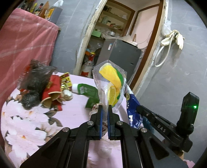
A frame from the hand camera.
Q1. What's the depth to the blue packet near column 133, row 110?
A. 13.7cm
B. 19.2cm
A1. B

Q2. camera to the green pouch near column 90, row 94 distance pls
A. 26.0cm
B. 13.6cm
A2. A

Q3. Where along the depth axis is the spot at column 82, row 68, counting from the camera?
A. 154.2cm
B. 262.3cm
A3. A

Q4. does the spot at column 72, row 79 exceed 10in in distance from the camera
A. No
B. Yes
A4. B

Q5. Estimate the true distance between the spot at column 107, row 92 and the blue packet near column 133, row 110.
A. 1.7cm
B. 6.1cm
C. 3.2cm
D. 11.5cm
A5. D

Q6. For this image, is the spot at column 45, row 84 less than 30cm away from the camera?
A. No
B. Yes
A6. B

